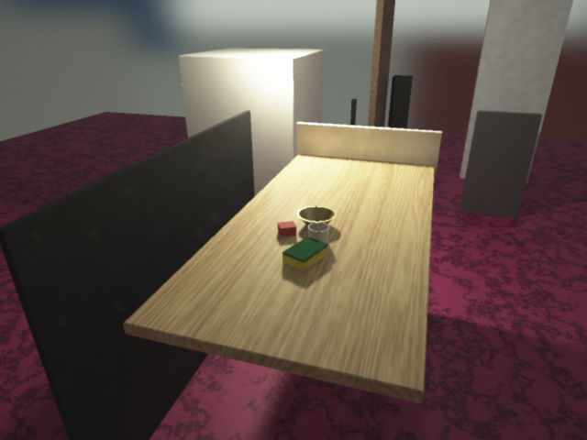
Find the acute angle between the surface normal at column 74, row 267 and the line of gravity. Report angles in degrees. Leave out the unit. 90
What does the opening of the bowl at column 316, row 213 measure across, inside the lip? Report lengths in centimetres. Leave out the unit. 10
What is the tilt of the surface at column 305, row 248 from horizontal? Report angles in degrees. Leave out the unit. 0
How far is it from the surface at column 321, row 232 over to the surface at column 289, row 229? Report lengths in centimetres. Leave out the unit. 11
